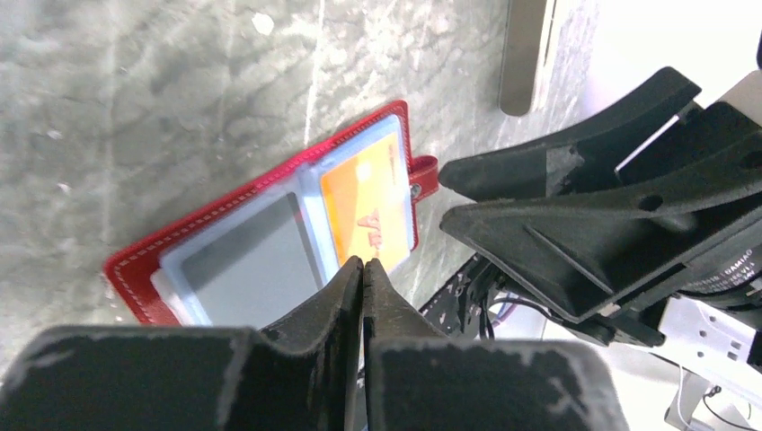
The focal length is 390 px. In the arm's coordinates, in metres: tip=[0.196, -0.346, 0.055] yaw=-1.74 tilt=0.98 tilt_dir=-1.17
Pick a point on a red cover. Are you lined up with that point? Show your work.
Red cover: at (130, 267)
Going straight down, the gripper lands at: (295, 233)
Offset right in the picture: about -0.063 m
Offset up in the picture: about 0.009 m, ignoring height (the point only appears below the landing spot because of the viewpoint)
Picture right, in the arm's axes = (cos(yaw), sin(yaw)) = (cos(-1.74), sin(-1.74)) = (-0.168, -0.986)
Picture up, in the arm's axes = (-sin(yaw), cos(yaw)) = (0.986, -0.168)
Move = offset right * picture right + offset up * picture up = -0.063 * (-0.168, -0.986) + 0.009 * (0.986, -0.168) = (0.019, 0.061) m
New position = tip + move = (0.196, -0.346) + (0.019, 0.061) = (0.215, -0.285) m
Distance to move = sqrt(0.019^2 + 0.061^2) = 0.064 m
Lined up (within 0.02 m)? 0.064 >= 0.02, so no
